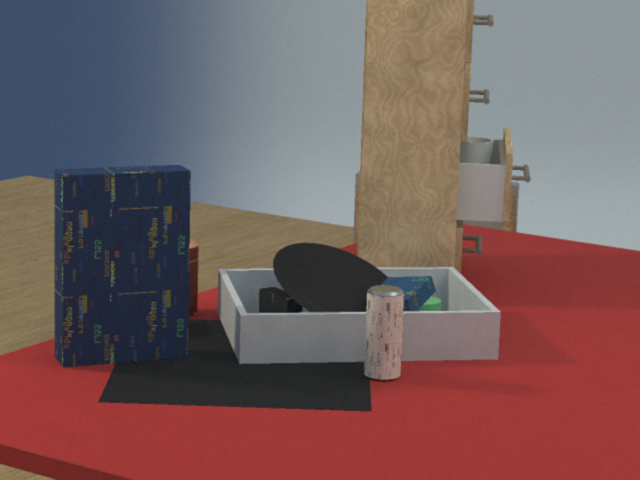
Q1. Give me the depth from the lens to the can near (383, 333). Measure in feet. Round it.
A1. 8

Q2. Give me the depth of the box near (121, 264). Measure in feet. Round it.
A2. 8

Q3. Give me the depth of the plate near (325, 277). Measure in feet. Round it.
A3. 9

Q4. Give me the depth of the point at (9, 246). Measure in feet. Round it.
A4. 24

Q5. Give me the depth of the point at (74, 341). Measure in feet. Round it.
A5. 8

